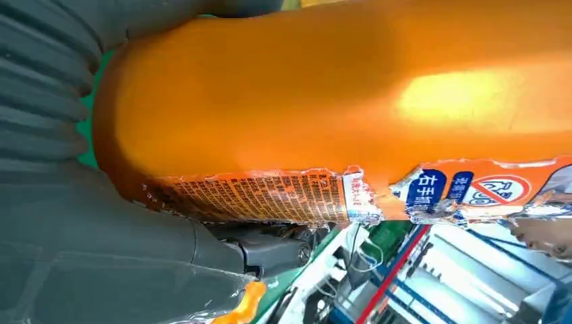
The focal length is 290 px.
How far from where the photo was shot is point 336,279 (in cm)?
112.3

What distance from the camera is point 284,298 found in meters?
0.837

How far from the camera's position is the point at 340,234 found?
87.0 centimetres
